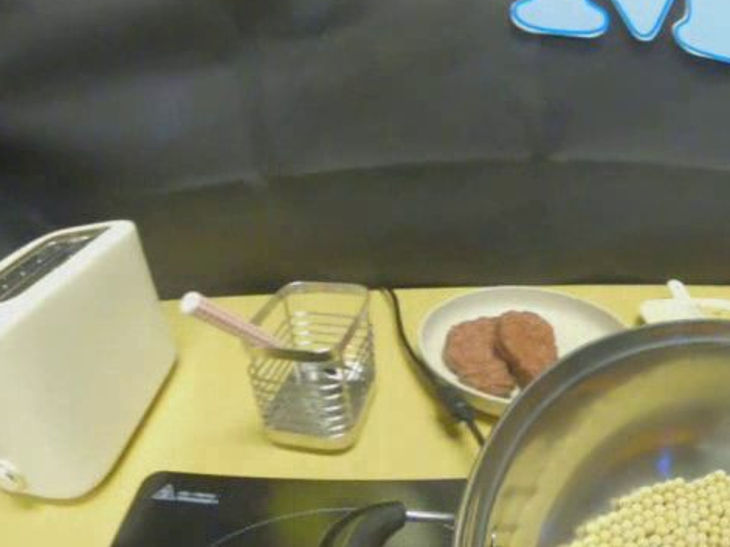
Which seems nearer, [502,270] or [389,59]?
[389,59]

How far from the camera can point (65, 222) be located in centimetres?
56.9

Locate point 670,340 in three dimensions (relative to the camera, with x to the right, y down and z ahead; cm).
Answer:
(14.6, 3.2, 20.4)

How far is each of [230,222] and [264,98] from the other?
0.570ft

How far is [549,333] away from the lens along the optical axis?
0.47m

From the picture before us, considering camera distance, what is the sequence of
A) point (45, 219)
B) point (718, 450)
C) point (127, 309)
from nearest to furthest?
point (718, 450)
point (127, 309)
point (45, 219)

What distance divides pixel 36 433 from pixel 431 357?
353mm

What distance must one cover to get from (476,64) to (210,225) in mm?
380

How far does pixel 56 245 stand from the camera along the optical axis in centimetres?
41.3

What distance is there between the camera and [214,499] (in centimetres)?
25.3

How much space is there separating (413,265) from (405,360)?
170 mm

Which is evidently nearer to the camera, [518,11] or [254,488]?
[254,488]

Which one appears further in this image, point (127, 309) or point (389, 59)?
point (389, 59)

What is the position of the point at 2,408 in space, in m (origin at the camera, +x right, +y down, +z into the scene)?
(-0.249, 0.091, 0.259)

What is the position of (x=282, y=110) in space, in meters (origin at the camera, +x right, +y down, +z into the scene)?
(-0.094, -0.213, 0.534)

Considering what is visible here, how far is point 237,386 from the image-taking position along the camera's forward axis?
0.45m

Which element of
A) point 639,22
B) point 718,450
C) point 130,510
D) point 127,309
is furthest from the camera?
point 639,22

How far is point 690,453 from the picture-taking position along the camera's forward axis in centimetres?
20.3

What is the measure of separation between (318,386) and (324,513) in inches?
4.90

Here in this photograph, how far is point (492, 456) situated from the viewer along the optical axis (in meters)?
0.15

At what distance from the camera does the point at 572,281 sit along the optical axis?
1.974 feet

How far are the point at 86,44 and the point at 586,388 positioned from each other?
0.64 m

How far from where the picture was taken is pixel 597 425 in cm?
19.6
